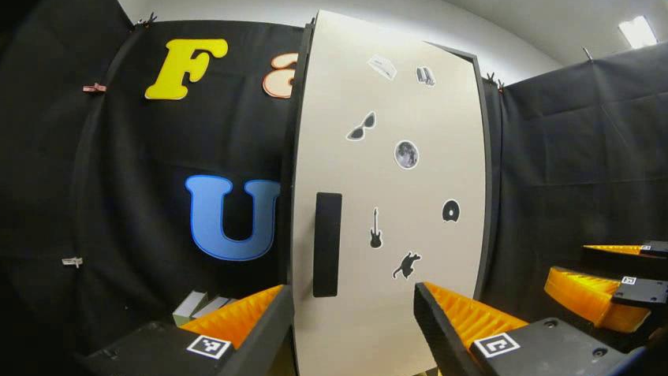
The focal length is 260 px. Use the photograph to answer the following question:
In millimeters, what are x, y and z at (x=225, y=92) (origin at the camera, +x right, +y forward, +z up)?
(-369, 735, 354)

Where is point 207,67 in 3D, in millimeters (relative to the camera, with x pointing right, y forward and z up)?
(-455, 707, 464)

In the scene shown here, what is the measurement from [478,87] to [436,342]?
1.647 ft

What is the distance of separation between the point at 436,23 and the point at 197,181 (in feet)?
4.737

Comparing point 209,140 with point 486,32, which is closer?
point 209,140

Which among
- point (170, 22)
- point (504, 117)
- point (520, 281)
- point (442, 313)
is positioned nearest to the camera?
point (442, 313)

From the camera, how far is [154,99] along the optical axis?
2.114ft

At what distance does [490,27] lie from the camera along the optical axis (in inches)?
45.81

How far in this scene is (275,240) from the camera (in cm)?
78.6

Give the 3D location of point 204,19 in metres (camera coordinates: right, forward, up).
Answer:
(-0.542, 0.694, 0.746)

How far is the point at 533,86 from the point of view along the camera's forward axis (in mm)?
911

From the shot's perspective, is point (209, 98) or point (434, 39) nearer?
point (209, 98)

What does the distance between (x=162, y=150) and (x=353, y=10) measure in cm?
105.7

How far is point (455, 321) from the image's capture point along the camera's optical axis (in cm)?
9.2

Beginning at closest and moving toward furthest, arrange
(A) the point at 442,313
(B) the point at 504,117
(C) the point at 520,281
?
1. (A) the point at 442,313
2. (C) the point at 520,281
3. (B) the point at 504,117

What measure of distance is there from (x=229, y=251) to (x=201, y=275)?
0.466 feet

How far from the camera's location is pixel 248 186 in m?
0.762

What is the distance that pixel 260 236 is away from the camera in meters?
0.772

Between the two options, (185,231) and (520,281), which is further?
(520,281)

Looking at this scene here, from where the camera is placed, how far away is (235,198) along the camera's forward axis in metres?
0.749

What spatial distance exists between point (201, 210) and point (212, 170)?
14.4cm

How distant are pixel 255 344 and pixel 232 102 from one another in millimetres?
825

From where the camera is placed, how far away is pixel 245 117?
0.760 meters
